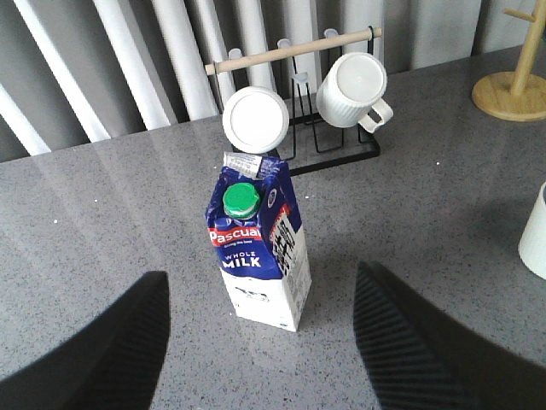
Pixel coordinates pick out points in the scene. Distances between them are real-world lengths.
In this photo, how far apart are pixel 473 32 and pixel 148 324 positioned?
2.772 feet

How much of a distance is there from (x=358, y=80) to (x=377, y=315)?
0.493 meters

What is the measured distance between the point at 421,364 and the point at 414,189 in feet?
1.826

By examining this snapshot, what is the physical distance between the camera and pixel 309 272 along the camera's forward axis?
0.500 meters

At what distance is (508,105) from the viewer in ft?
2.270

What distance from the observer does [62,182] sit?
72.1 centimetres

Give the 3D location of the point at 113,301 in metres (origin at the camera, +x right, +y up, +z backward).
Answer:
(-0.205, -0.147, -0.540)

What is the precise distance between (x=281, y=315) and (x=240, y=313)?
57 millimetres

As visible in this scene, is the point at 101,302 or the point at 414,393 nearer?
the point at 414,393

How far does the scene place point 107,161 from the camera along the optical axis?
744 mm

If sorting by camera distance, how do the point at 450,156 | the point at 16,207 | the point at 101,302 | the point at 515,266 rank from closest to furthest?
the point at 515,266 → the point at 101,302 → the point at 450,156 → the point at 16,207

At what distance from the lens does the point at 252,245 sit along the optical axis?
1.246 feet

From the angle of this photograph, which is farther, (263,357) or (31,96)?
(31,96)

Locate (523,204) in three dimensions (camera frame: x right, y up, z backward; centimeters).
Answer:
(33.2, -2.4, -56.0)

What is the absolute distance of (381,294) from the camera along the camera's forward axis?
0.097 metres

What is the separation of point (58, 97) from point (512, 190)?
2.460ft

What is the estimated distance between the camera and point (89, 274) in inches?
22.61

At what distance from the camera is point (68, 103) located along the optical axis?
2.522 feet

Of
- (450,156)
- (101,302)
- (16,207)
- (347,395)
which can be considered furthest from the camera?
(16,207)

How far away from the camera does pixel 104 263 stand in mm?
584

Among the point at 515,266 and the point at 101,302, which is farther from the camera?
the point at 101,302

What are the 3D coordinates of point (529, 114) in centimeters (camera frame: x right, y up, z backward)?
(40.7, 11.3, -67.0)

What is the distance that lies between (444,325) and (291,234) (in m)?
0.342
